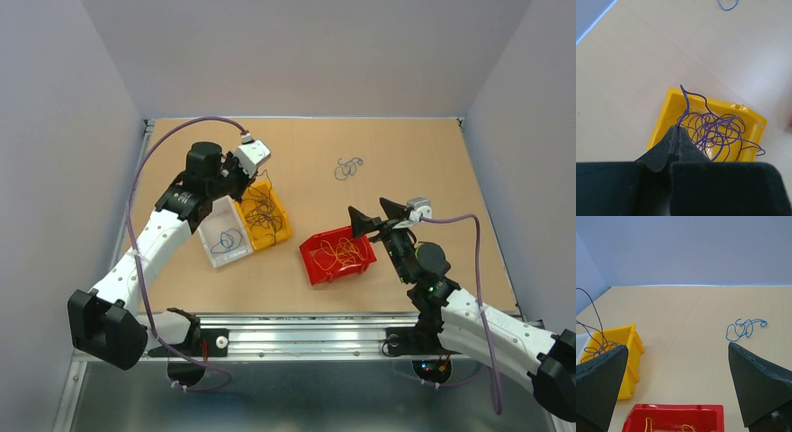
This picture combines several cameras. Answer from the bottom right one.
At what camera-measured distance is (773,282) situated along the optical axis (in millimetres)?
593

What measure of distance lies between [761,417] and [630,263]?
31.64 inches

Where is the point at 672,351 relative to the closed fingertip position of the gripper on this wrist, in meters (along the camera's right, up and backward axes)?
(-0.024, -0.052, -0.317)

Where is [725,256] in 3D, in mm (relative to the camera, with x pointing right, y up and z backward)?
(140, 227, -599)

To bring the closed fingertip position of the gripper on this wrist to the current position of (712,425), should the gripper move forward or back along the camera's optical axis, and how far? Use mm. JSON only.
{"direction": "forward", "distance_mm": 123}

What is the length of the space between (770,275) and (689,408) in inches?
20.01

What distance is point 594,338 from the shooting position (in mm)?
455

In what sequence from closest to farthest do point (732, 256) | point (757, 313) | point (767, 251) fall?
point (757, 313) → point (767, 251) → point (732, 256)

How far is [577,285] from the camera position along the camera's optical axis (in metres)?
0.790

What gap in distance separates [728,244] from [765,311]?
0.245 metres

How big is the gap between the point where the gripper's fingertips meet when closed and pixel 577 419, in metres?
0.085

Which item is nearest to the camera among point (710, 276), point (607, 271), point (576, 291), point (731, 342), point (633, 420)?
point (731, 342)

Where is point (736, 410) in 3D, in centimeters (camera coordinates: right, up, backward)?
(9.5, -15.7, -32.0)

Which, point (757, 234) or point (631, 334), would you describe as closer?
point (631, 334)

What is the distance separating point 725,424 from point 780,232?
511 mm

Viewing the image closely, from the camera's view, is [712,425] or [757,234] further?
[757,234]

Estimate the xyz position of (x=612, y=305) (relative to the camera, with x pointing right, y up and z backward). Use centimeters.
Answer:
(-29.8, 7.6, -74.1)

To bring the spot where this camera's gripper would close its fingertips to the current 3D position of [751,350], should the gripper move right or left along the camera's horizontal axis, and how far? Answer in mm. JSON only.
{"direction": "right", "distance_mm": 163}

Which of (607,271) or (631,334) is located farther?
(607,271)

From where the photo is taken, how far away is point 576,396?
0.257 feet

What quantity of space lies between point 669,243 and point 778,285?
0.404 metres

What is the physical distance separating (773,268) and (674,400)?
0.495 metres

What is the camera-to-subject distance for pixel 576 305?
0.788 meters

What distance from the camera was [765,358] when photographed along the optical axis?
39.0cm

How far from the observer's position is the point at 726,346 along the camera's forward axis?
440 millimetres

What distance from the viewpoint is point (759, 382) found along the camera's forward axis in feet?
0.291

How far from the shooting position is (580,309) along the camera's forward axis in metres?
0.808
